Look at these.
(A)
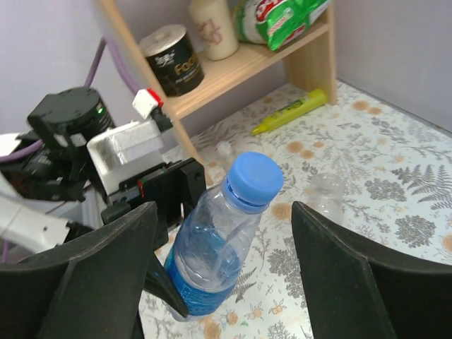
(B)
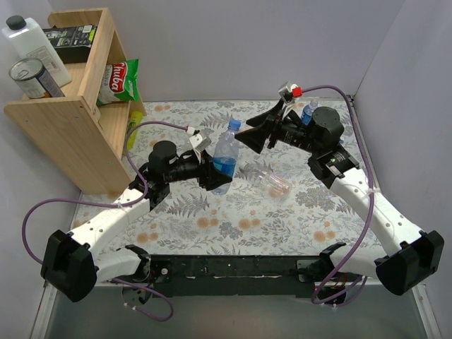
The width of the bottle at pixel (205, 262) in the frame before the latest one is 0.051 m.
